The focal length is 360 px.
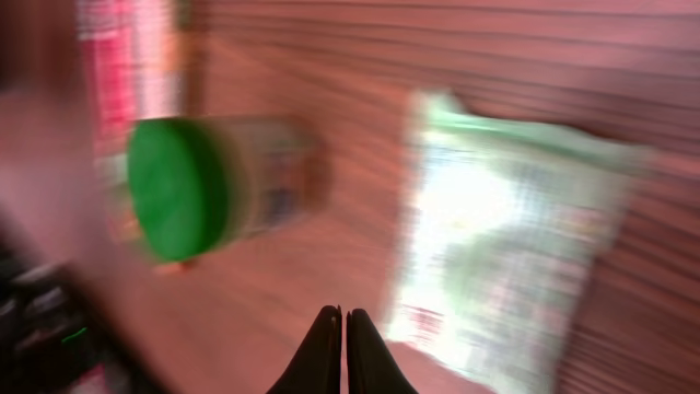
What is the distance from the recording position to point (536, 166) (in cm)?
14.1

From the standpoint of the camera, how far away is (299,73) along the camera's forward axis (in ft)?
0.660

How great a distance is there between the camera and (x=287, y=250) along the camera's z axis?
0.770ft

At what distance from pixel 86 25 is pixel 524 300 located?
1.398 feet

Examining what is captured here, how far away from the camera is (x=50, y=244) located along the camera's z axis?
20.83 inches

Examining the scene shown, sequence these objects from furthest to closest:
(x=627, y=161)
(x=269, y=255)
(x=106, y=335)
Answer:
(x=106, y=335)
(x=269, y=255)
(x=627, y=161)

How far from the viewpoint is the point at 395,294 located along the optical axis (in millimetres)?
192

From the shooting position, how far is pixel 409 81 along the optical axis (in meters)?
0.165

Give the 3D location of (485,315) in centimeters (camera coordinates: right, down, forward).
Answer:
(6.5, 5.6, 16.5)

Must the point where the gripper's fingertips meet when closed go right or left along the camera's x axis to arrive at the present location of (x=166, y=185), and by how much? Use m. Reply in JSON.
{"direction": "left", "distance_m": 0.076}

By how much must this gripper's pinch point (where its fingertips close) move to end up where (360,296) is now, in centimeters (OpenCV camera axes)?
(0.8, 2.3, 11.1)

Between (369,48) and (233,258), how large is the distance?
7.19 inches

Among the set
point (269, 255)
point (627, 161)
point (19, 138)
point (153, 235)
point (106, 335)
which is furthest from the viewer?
point (19, 138)

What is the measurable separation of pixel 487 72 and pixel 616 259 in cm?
8.7

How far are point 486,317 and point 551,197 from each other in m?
0.064

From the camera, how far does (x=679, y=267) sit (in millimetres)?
122

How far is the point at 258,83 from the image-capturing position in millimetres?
221

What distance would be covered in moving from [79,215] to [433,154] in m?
0.467

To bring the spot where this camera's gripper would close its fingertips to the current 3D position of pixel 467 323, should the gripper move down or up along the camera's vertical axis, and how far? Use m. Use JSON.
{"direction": "down", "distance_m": 0.027}

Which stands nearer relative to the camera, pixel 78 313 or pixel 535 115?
pixel 535 115

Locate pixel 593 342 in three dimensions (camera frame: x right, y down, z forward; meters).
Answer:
(0.099, 0.059, 0.141)

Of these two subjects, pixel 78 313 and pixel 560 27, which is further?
pixel 78 313

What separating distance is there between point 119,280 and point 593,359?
0.449 m

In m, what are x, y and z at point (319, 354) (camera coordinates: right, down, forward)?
(-0.005, 0.030, 0.067)

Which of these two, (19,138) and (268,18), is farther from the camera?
(19,138)

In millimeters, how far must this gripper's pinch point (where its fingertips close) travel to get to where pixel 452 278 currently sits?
92

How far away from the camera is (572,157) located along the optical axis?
0.439ft
